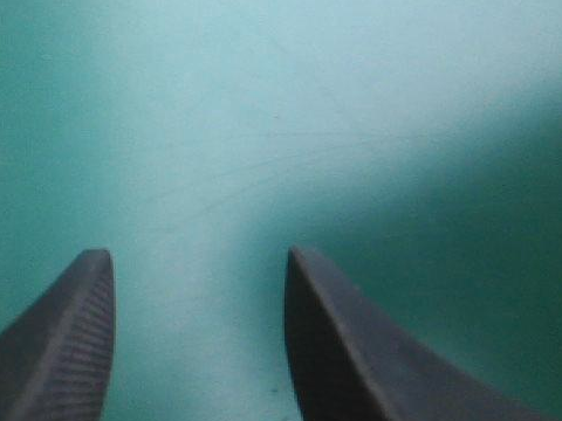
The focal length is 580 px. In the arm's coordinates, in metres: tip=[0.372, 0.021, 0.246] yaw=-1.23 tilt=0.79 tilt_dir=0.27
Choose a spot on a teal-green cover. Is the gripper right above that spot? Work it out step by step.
Teal-green cover: at (203, 61)
Spot straight below the gripper: (179, 354)
Offset right in the image ≈ 0.017 m
Offset up in the image ≈ 0.169 m
Image right, in the arm's axes = (cos(yaw), sin(yaw)) = (cos(-1.23), sin(-1.23)) = (0.334, -0.942)
Image up, in the arm's axes = (-sin(yaw), cos(yaw)) = (0.942, 0.334)
Move = offset right × image right + offset up × image up = 0.017 × (0.334, -0.942) + 0.169 × (0.942, 0.334) = (0.165, 0.040) m
Goal = tip + move = (0.372, 0.021) + (0.165, 0.040) = (0.537, 0.061) m
Length of the move = √(0.165² + 0.040²) = 0.170 m
Lined up (within 0.02 m)? 0.170 ≥ 0.02, so no
